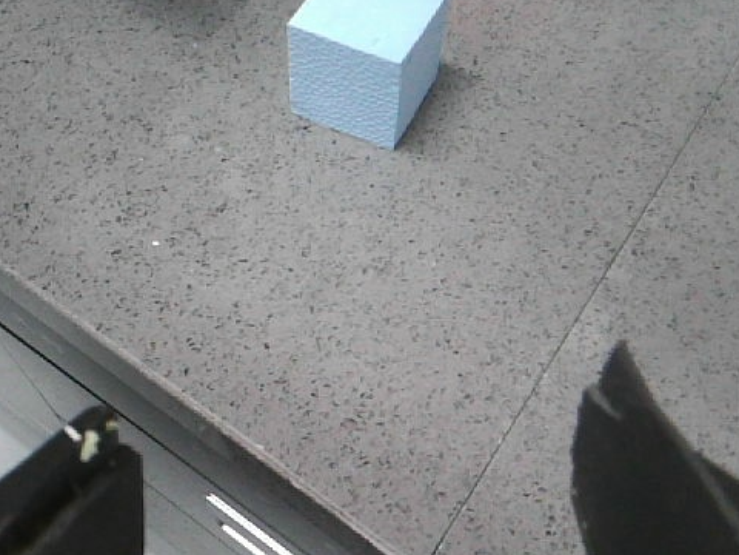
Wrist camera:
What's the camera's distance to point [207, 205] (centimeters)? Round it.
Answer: About 36 cm.
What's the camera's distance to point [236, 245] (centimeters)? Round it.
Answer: About 35 cm.
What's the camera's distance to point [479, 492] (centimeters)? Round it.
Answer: About 30 cm.
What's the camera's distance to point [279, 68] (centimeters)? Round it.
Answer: About 42 cm.
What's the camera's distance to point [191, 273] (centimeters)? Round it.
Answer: About 34 cm.
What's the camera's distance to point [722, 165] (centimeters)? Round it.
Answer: About 39 cm.
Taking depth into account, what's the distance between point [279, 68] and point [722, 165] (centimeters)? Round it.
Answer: Roughly 24 cm.
